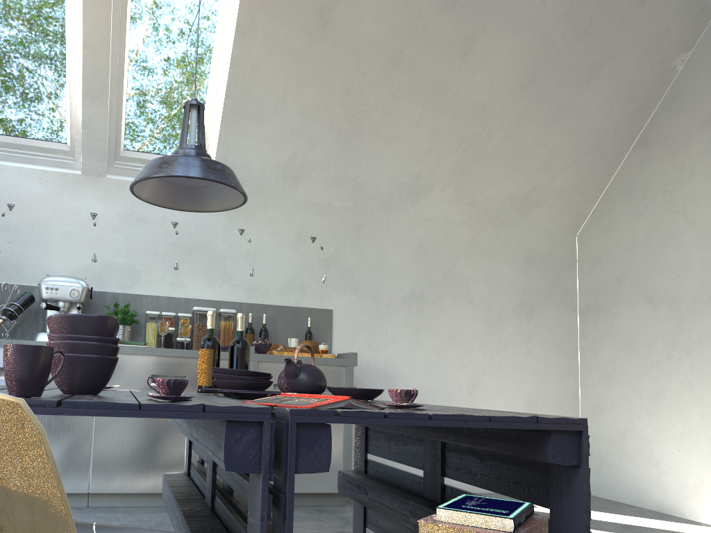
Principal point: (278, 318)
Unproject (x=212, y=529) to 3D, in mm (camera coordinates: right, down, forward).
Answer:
(-194, 583, 1672)

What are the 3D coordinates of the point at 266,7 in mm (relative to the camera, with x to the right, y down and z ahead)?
(-72, -2048, 4006)

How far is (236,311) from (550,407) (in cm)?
298

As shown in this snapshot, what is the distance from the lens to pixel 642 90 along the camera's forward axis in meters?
4.80

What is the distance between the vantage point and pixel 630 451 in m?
4.96

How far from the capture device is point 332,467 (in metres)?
4.31

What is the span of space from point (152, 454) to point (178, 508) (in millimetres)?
2121

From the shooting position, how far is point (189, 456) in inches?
102

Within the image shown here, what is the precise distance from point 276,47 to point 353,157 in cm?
106

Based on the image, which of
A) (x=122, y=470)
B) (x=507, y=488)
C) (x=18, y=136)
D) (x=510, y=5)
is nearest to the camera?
(x=507, y=488)

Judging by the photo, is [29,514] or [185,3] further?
[185,3]

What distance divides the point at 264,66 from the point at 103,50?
3.57ft

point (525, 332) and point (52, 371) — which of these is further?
point (525, 332)

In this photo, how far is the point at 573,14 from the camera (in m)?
4.32

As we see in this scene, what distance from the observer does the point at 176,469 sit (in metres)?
4.04

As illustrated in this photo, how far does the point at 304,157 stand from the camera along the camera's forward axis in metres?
4.77

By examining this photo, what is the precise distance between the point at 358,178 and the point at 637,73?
227 cm

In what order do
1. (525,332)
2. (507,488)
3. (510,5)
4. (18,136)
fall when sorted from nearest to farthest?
1. (507,488)
2. (510,5)
3. (18,136)
4. (525,332)

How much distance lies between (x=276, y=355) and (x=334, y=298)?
3.25ft

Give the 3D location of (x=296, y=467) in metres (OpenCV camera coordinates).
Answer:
(0.03, 0.32, 1.31)

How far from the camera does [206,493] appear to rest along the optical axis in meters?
2.02

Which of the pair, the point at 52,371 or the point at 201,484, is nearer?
the point at 52,371

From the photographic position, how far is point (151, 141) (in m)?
4.68
